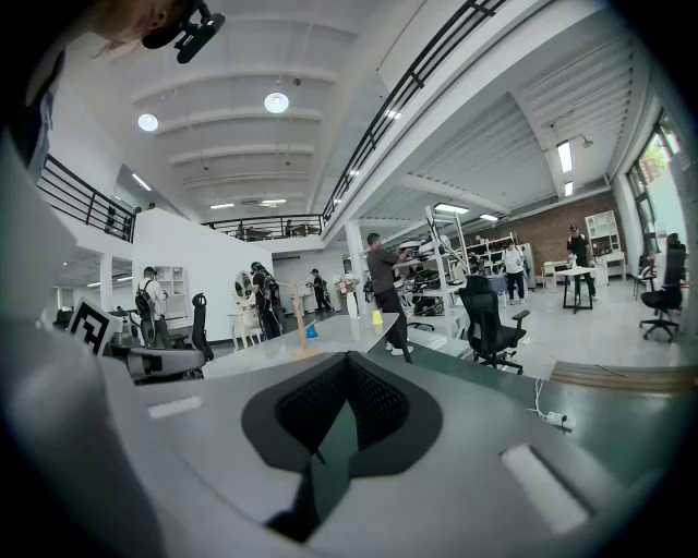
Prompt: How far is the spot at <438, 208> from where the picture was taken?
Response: 10.4 ft

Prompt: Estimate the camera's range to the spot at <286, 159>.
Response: 18.9 ft

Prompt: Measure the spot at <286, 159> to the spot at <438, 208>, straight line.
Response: 20.0 ft

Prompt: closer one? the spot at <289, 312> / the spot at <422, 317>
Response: the spot at <422, 317>

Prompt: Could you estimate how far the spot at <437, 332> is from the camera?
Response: 8.7 ft

